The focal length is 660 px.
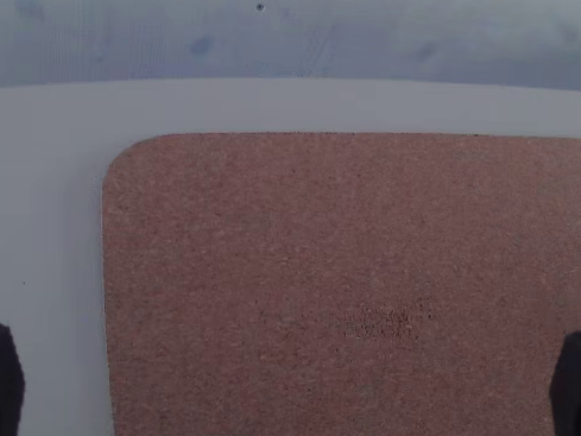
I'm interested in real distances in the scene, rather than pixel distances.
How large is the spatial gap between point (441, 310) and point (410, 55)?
1.722 ft

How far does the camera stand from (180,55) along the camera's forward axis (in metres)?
0.700

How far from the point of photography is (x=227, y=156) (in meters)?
0.338

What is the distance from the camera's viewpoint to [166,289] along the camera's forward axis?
0.285m

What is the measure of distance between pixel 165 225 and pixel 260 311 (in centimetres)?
6.2

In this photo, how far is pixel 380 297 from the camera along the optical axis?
30.4 centimetres

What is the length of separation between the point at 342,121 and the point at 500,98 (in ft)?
0.410

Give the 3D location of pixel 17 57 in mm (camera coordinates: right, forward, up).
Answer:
(-301, 646, 176)

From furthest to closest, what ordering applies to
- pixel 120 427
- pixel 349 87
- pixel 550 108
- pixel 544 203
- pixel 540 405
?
1. pixel 550 108
2. pixel 349 87
3. pixel 544 203
4. pixel 540 405
5. pixel 120 427

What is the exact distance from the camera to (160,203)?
1.021 feet

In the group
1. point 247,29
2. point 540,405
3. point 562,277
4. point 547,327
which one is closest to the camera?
point 540,405

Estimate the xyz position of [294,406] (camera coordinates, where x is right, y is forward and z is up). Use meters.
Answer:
(0.001, 0.264, -0.079)

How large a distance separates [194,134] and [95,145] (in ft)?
0.174

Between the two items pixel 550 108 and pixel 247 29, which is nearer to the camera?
pixel 550 108

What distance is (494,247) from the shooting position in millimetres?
336

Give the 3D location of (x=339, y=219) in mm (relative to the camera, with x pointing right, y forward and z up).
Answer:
(24, 327, -1)

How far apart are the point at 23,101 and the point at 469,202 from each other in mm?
256

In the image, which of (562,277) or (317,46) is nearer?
(562,277)

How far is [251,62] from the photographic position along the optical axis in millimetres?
730

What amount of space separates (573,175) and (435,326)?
163mm

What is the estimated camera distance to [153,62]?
70.1cm

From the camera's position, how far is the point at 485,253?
1.091 feet

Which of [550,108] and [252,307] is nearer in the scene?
[252,307]
